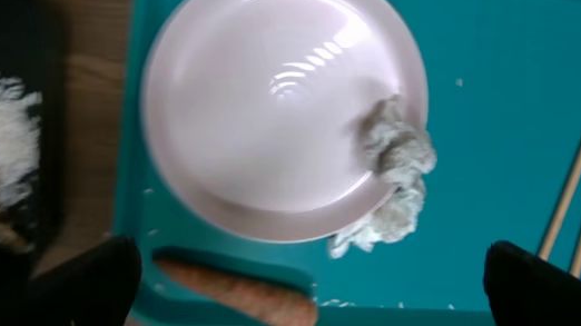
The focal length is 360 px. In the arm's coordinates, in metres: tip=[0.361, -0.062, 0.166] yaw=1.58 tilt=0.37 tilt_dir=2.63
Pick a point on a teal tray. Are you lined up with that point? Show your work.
Teal tray: at (519, 20)
Spot straight below the gripper: (269, 142)
Offset right in the picture ≈ 0.192 m
Offset up in the picture ≈ 0.089 m
Picture right, in the arm's axes = (cos(yaw), sin(yaw)) = (cos(1.58), sin(1.58)) = (-0.009, 1.000)
Picture up, in the arm's axes = (-sin(yaw), cos(yaw)) = (-1.000, -0.009)
Move = offset right · picture right + offset up · picture up = 0.192 · (-0.009, 1.000) + 0.089 · (-1.000, -0.009) = (-0.091, 0.191) m
Target = tip + move = (0.361, -0.062) + (-0.091, 0.191) = (0.270, 0.129) m
Length of the move = √((-0.091)² + 0.191²) = 0.212 m
Lined up (within 0.02 m)? 0.212 ≥ 0.02, so no
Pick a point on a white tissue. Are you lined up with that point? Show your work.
White tissue: at (400, 154)
Spot straight below the gripper: (269, 142)
Offset right in the picture ≈ 0.081 m
Offset up in the picture ≈ -0.004 m
Picture right, in the arm's axes = (cos(yaw), sin(yaw)) = (cos(1.58), sin(1.58)) = (-0.009, 1.000)
Picture up, in the arm's axes = (-sin(yaw), cos(yaw)) = (-1.000, -0.009)
Move = offset right · picture right + offset up · picture up = 0.081 · (-0.009, 1.000) + (-0.004) · (-1.000, -0.009) = (0.003, 0.081) m
Target = tip + move = (0.361, -0.062) + (0.003, 0.081) = (0.364, 0.019) m
Length of the move = √(0.003² + 0.081²) = 0.081 m
Lined up (within 0.02 m)? 0.081 ≥ 0.02, so no
